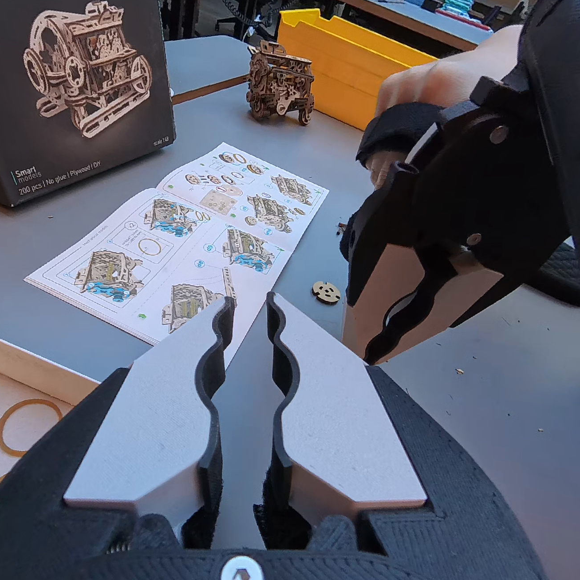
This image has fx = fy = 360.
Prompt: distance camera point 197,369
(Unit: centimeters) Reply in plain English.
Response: The distance from the camera to point 197,369 is 9.0 cm.

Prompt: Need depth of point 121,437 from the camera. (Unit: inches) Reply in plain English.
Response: Looking through the camera, point 121,437 is about 2.7 in away.

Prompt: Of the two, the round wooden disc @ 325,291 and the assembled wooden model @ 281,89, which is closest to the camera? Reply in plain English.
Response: The nearer to the camera, of the round wooden disc @ 325,291 and the assembled wooden model @ 281,89, is the round wooden disc.

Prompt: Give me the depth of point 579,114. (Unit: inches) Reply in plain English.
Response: Seen from the camera, point 579,114 lies at a depth of 4.3 in.

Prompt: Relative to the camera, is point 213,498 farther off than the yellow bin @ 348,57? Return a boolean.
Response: false

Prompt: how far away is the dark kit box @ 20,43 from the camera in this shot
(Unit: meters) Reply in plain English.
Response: The z-distance from the camera to the dark kit box @ 20,43 is 0.230 m.

